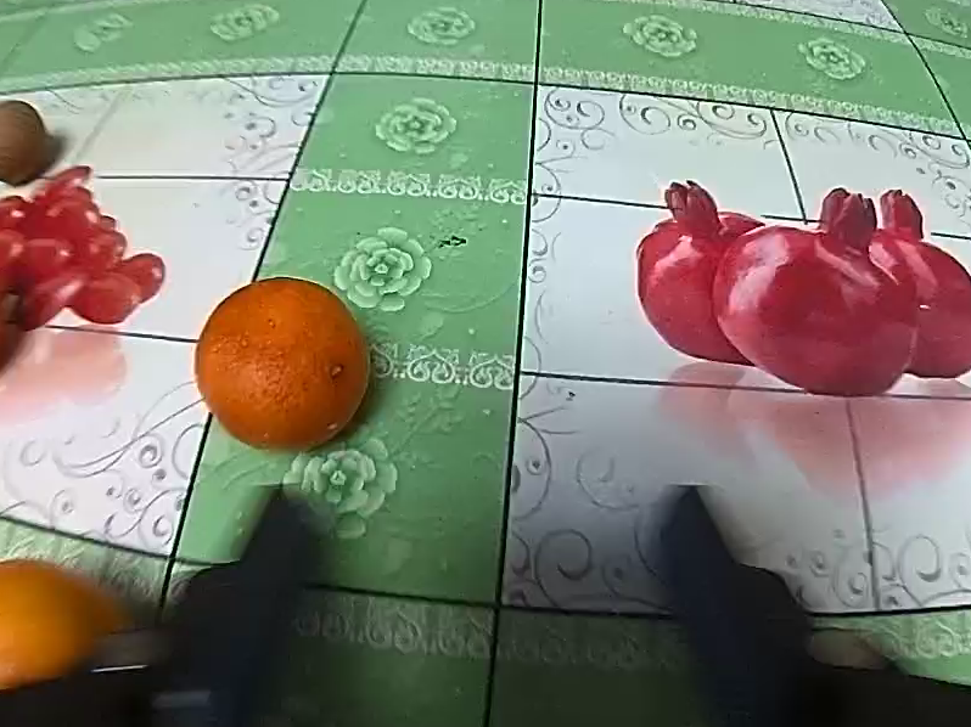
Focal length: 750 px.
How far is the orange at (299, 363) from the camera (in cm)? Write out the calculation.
True span ~ 3.0 cm
Edge pixels: (195, 363), (368, 363)
Span in pixels = 368 - 195 = 173 px
Distance = focal length * true span / span in pixels = 750 * 3.0 / 173 = 13.0 cm
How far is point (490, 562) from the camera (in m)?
0.12
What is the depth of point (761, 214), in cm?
17.2
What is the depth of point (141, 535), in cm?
12.6
